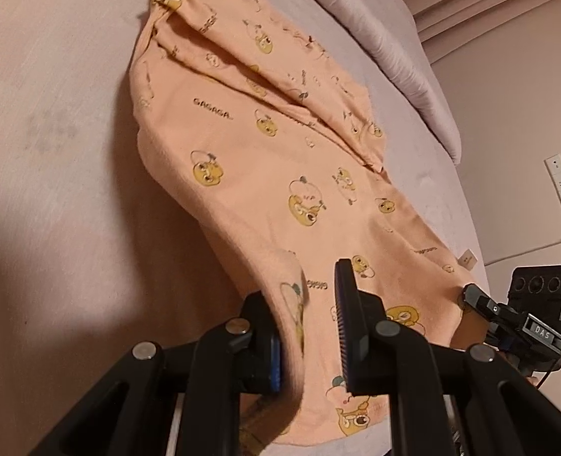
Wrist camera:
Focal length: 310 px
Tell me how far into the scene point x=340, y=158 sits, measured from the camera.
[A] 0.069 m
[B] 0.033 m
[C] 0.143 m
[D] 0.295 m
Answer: [D]
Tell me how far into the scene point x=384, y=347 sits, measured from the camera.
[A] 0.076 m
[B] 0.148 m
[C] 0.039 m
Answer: [A]
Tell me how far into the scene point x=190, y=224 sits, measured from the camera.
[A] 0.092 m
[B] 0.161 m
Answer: [B]
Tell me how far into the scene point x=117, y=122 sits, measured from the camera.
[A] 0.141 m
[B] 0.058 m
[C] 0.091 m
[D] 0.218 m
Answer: [A]
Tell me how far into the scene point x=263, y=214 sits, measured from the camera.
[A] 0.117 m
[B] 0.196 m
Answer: [B]
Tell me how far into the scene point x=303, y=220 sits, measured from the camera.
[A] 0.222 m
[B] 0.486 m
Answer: [A]
